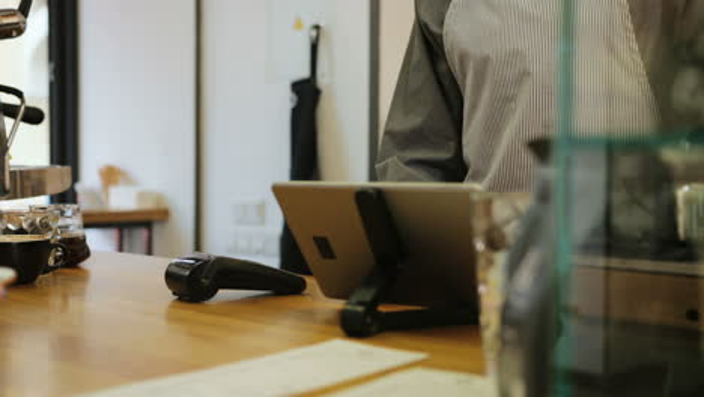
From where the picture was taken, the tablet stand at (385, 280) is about 1.26 m away.
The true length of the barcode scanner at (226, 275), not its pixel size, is 0.17 m.
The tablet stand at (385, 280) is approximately 0.16 m in width.
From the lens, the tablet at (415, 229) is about 1.25 m away.
